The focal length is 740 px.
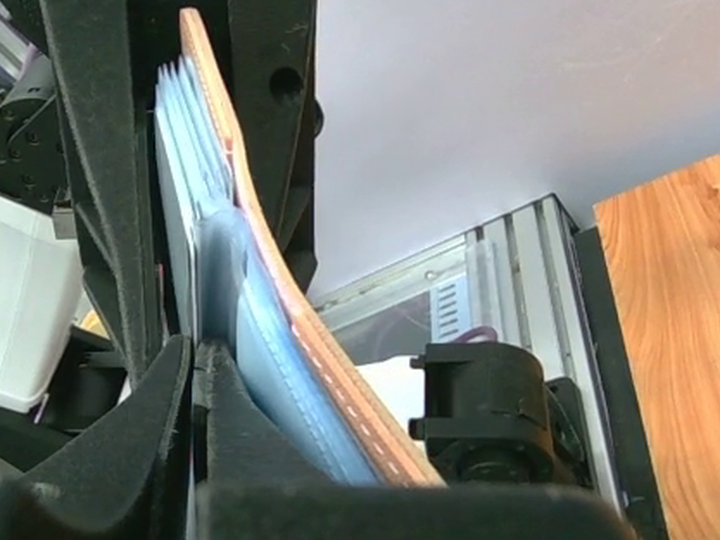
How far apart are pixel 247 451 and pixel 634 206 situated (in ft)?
2.040

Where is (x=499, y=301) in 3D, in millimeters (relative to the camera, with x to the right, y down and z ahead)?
(118, 27, 676)

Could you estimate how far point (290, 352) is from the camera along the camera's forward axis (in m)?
0.116

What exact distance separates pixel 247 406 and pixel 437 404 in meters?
0.339

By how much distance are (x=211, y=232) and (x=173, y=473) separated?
64 mm

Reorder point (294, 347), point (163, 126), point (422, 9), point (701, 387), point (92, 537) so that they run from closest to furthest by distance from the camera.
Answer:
point (92, 537), point (294, 347), point (163, 126), point (701, 387), point (422, 9)

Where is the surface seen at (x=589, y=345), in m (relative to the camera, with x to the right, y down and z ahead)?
(0.170, 0.057, 0.600)

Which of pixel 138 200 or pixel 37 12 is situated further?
pixel 37 12

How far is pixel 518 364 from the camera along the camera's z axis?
44.3 cm

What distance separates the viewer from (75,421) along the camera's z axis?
44.7 cm

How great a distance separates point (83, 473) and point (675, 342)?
53.6cm

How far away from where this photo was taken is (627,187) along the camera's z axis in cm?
71.0

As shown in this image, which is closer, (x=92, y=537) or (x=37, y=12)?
(x=92, y=537)

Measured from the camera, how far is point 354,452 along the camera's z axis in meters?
0.105

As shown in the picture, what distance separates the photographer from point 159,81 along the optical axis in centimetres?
16.8

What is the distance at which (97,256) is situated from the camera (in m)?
0.208

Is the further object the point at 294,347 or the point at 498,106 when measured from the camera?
the point at 498,106

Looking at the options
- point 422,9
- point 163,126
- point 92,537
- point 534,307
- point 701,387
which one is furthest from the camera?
point 534,307

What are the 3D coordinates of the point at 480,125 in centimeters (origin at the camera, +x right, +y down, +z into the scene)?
(10.2, -12.7, 67.5)

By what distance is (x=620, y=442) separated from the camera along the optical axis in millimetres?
539

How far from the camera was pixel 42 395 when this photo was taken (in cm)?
43.0

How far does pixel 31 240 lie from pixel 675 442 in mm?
409

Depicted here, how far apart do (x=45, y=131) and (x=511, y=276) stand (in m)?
0.488
